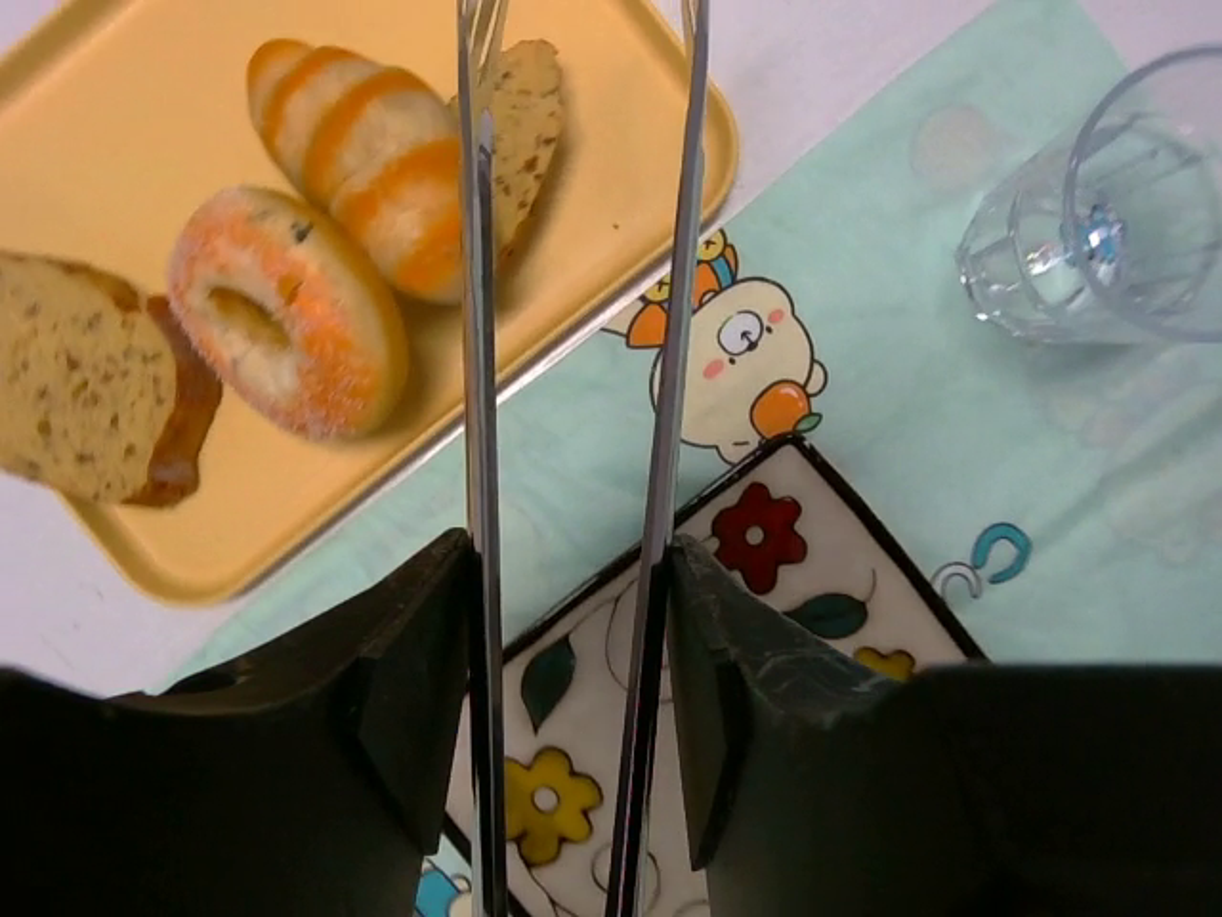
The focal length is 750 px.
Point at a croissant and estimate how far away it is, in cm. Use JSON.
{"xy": [354, 128], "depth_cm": 24.8}
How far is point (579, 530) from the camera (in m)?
0.31
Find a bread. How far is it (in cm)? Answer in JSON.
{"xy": [111, 400], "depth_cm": 28.3}
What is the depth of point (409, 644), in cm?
10.3
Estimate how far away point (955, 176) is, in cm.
29.9
